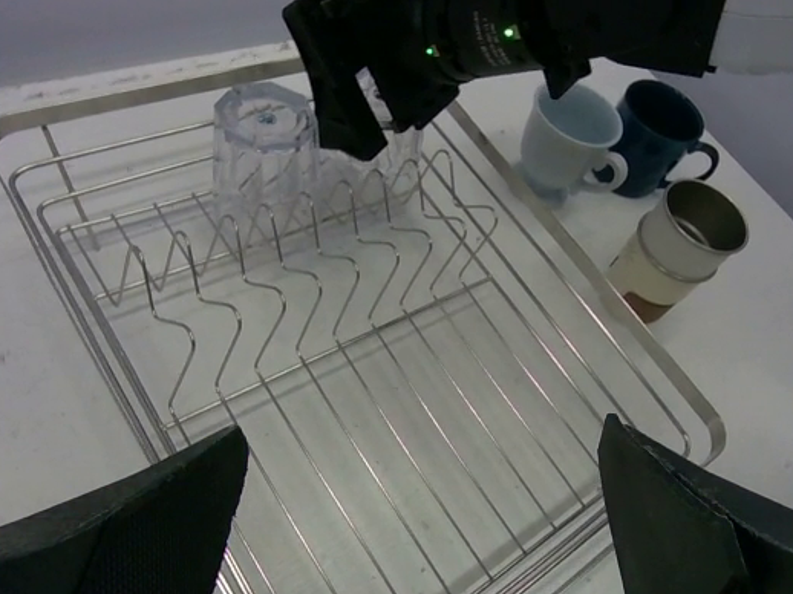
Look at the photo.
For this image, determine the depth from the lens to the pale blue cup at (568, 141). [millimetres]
520 mm.

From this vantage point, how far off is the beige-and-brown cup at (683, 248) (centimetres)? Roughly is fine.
47 cm.

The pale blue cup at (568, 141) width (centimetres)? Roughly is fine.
8 cm.

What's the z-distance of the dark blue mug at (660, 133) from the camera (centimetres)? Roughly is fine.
63 cm.

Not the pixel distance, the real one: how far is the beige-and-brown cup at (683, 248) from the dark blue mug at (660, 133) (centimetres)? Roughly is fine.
23 cm.

